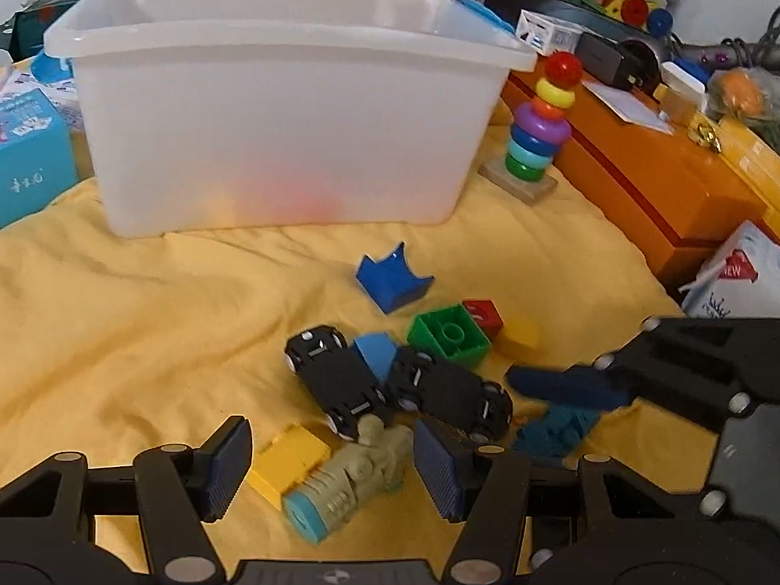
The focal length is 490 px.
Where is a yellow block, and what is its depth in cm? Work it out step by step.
Position in the image: (297, 452)
Edge pixels: (258, 492), (313, 435)
Size in the image = √((313 - 258)² + (492 - 435)²) = 79 px
Physical size ≈ 3.4 cm
Depth = focal length · physical size / size in the image = 490 · 3.4 / 79 = 21.1 cm
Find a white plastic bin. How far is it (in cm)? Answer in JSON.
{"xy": [236, 98], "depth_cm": 23.1}
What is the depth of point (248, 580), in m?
0.058
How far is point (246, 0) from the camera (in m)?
0.317
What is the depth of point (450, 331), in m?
0.251
